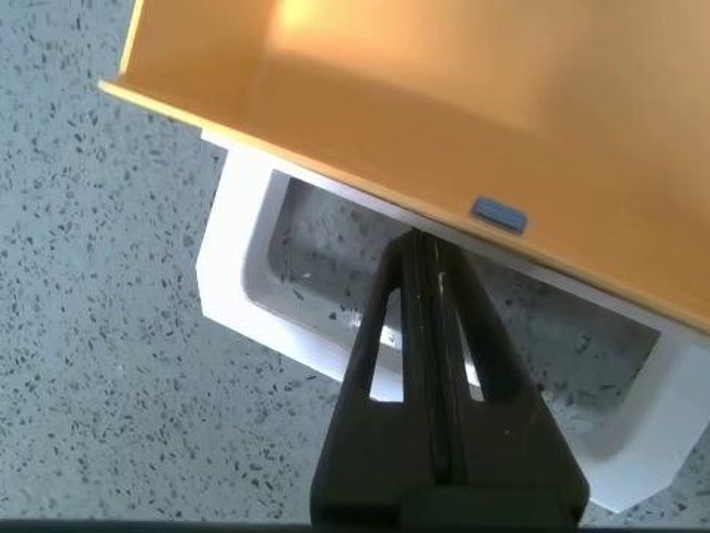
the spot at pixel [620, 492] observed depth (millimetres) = 128
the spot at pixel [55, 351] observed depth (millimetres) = 219
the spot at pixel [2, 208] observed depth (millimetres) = 216
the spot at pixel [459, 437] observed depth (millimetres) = 70
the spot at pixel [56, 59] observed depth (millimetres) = 198
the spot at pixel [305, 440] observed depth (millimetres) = 191
